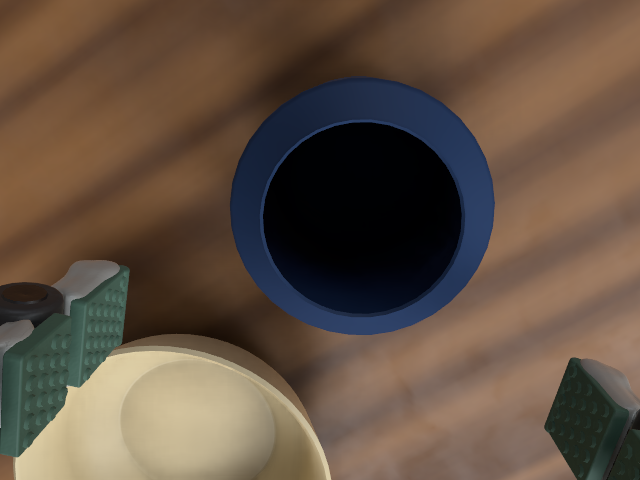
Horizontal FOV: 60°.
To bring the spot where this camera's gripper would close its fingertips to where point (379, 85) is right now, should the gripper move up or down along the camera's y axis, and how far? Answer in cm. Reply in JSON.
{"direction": "up", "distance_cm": 7.2}

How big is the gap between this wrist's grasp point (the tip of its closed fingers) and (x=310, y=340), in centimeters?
12.7

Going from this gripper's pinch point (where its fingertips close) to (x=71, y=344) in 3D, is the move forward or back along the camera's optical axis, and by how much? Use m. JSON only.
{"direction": "back", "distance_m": 0.024}

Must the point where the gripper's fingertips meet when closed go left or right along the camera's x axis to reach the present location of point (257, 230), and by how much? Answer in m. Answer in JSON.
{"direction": "left", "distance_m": 0.024}

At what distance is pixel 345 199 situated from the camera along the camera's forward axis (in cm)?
24.6

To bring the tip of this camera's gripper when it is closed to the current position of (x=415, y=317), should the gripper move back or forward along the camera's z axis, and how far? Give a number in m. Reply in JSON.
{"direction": "forward", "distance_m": 0.024}

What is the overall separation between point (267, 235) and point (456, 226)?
0.227 feet

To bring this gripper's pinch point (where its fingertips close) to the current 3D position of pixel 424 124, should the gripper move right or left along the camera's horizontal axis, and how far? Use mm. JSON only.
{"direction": "right", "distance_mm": 23}

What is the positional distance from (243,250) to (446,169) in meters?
0.103

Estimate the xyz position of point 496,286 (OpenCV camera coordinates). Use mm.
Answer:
(83, 22, 259)

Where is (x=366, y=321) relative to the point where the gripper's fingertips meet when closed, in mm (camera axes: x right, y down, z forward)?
(8, -4, 21)

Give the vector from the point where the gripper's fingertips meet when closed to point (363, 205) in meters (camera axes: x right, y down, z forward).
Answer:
(0.013, -0.044, 0.100)

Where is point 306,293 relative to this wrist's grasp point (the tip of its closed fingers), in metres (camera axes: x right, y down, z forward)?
(-0.011, -0.010, 0.046)

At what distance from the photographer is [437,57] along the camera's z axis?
23.1 centimetres

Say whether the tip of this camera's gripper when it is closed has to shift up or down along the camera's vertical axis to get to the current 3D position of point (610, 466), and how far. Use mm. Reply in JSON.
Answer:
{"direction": "down", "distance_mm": 23}

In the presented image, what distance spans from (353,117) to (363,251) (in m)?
0.110

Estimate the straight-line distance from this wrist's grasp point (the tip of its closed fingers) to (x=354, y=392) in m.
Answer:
0.141

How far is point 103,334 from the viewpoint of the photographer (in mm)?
134

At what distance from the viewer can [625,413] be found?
122 millimetres

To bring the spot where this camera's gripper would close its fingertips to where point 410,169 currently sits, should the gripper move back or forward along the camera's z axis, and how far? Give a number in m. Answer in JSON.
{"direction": "forward", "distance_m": 0.094}
